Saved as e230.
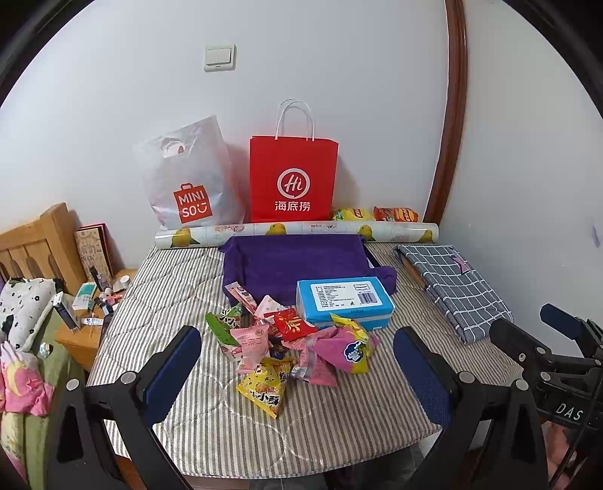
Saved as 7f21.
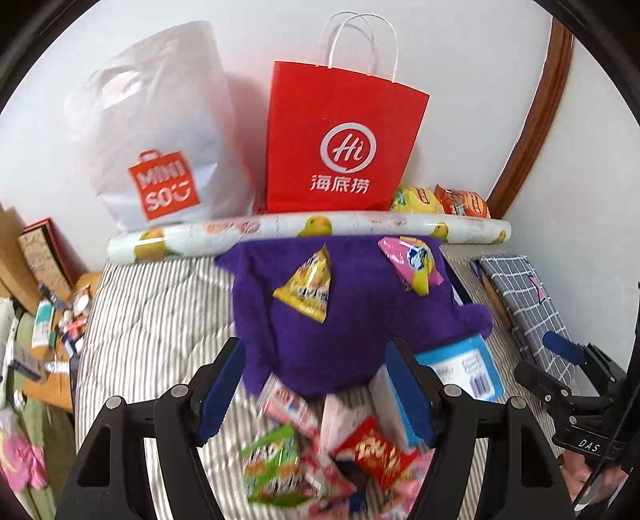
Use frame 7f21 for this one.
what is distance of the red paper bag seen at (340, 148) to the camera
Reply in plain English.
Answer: The red paper bag seen at (340, 148) has a depth from the camera of 322 mm.
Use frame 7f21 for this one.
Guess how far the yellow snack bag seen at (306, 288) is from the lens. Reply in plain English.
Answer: From where the picture was taken, the yellow snack bag seen at (306, 288) is about 300 mm away.
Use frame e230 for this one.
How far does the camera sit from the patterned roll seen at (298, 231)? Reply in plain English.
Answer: The distance between the lens and the patterned roll seen at (298, 231) is 600 mm.
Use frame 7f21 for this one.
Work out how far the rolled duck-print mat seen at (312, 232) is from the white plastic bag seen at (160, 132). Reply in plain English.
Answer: Going straight from the rolled duck-print mat seen at (312, 232) to the white plastic bag seen at (160, 132) covers 253 mm.
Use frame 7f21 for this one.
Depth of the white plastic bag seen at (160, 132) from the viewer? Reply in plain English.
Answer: Looking through the camera, the white plastic bag seen at (160, 132) is about 207 mm away.
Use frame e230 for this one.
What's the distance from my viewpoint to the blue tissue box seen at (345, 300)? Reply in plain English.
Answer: The camera sees the blue tissue box seen at (345, 300) at a depth of 374 mm.
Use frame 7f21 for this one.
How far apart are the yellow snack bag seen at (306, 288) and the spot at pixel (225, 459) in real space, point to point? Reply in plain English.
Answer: distance from the yellow snack bag seen at (306, 288) to the spot at pixel (225, 459) is roughly 221 mm
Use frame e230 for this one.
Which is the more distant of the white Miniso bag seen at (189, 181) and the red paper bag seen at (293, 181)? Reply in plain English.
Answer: Of the pair the white Miniso bag seen at (189, 181) and the red paper bag seen at (293, 181), the one farther out is the red paper bag.
